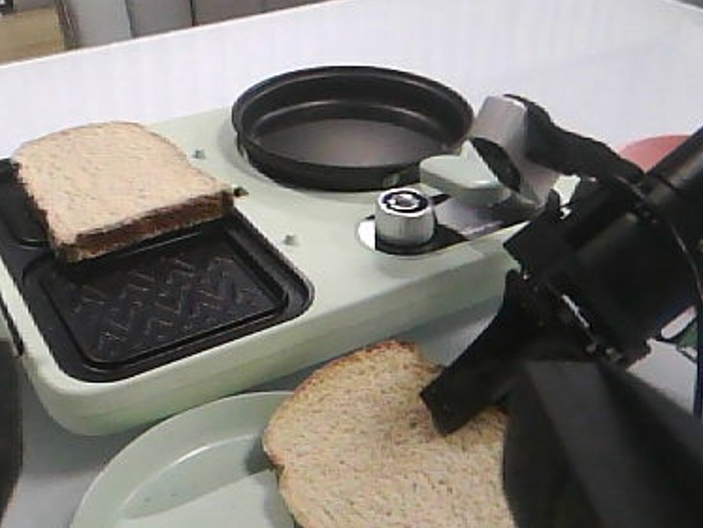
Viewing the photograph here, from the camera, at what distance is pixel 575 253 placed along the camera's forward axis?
406mm

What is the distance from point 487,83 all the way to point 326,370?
47.9 cm

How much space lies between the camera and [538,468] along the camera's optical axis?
101 millimetres

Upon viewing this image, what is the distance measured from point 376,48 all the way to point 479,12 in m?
0.162

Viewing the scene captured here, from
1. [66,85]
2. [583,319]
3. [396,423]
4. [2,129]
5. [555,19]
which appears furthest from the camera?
[555,19]

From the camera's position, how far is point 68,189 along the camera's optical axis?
0.532 meters

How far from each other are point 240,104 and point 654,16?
1.949 feet

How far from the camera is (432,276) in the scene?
49.9cm

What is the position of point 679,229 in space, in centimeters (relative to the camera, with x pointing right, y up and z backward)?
(13.2, 1.5, -39.2)

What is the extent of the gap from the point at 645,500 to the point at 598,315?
1.070ft

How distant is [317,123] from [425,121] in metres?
0.077

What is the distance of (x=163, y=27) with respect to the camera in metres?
1.448

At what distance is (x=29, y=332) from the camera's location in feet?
1.467

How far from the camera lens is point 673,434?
9.0 cm

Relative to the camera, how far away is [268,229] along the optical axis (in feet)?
1.741

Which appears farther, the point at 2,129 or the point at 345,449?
the point at 2,129

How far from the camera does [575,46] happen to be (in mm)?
951

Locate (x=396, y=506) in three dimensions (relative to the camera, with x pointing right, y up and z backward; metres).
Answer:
(0.019, -0.103, -0.408)

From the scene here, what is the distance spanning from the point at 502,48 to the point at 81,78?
42.1cm

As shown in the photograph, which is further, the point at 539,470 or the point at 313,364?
the point at 313,364

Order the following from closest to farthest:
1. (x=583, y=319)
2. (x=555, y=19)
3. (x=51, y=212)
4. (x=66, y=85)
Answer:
(x=583, y=319)
(x=51, y=212)
(x=66, y=85)
(x=555, y=19)

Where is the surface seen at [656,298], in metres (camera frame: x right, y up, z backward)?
(0.126, -0.014, -0.403)

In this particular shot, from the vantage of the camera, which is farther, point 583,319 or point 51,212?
point 51,212
